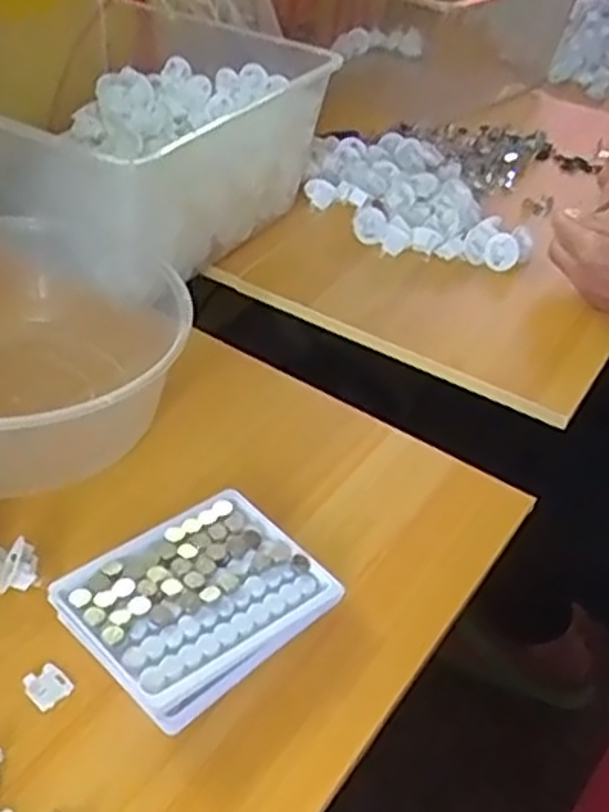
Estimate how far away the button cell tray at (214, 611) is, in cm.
46.2
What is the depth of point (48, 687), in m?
0.43
